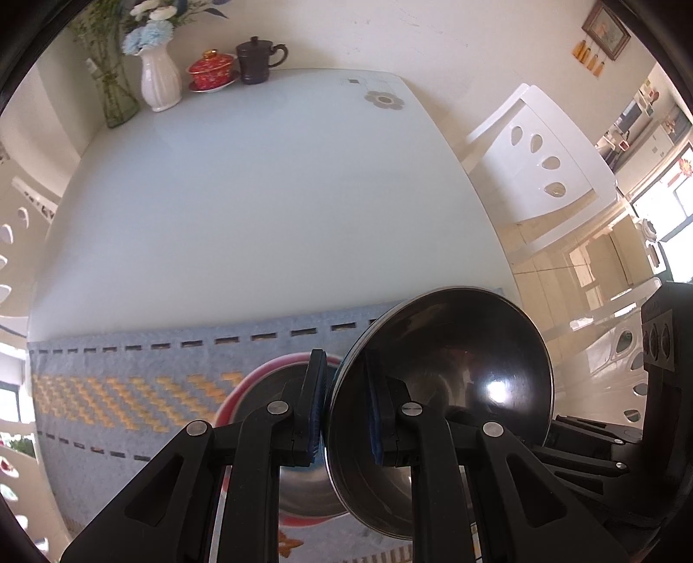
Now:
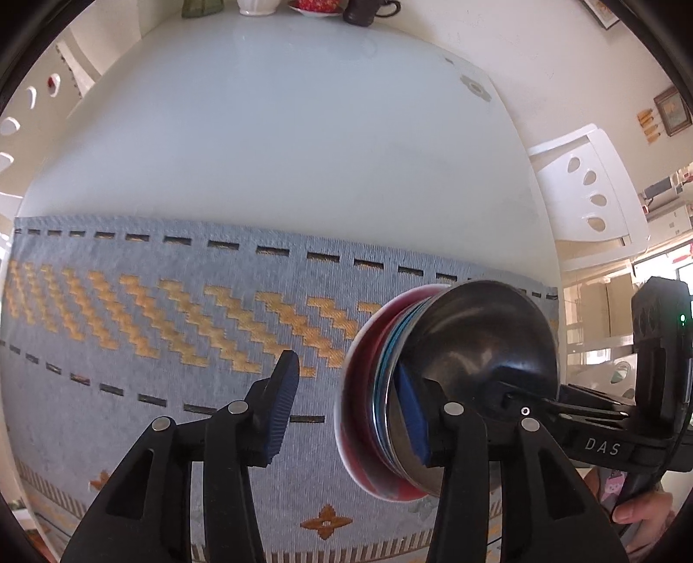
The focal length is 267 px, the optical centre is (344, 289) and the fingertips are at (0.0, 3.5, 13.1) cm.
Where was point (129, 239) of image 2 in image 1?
[105, 351]
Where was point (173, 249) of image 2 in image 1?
[132, 355]
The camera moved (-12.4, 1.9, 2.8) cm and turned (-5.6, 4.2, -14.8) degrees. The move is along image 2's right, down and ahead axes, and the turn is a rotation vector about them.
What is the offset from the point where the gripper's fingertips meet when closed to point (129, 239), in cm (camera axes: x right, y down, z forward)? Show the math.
In image 1: (105, 351)
Lens distortion: too large to triangulate
Estimated depth ≈ 16.6 cm
Right of the camera ≈ -17.9 cm
Down from the camera ≈ -4.1 cm
From the fingertips = (right, down, depth) - fingertips = (-17.9, -4.1, 16.6) - (0.0, 3.5, 13.1) = (-17.9, -7.6, 3.5) cm
Between the fingers? no
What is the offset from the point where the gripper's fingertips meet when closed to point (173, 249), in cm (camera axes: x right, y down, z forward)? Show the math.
In image 1: (132, 355)
Lens distortion: too large to triangulate
Estimated depth ≈ 17.7 cm
Right of the camera ≈ -13.4 cm
Down from the camera ≈ -3.1 cm
From the fingertips = (right, down, depth) - fingertips = (-13.4, -3.1, 17.7) - (0.0, 3.5, 13.1) = (-13.4, -6.6, 4.6) cm
Between the fingers? no
